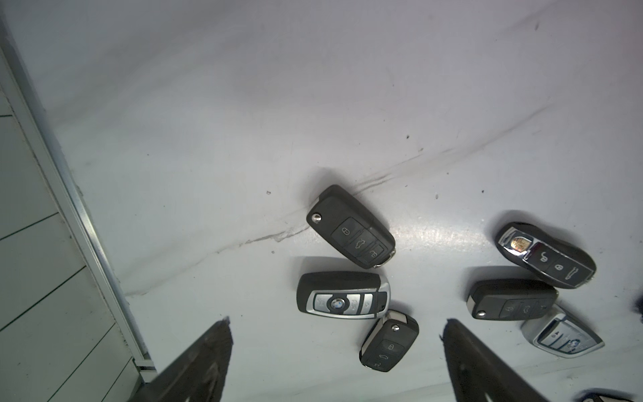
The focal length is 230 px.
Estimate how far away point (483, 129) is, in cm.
14.0
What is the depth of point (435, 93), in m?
0.132
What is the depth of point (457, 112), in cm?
13.6
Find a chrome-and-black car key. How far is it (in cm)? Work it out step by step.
Pixel: (501, 299)
Endpoints: (512, 279), (512, 320)
Span in the image = 320 - 279 = 41 px
True span: about 3.3 cm
Depth = focal length * true span / span in the image = 230 * 3.3 / 41 = 18.5 cm
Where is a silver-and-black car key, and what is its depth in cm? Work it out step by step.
Pixel: (391, 337)
Endpoints: (371, 330), (405, 353)
Span in the image = sqrt((405 - 371)^2 + (353 - 330)^2) = 41 px
True span: about 3.6 cm
Depth = focal length * true span / span in the image = 230 * 3.6 / 41 = 20.2 cm
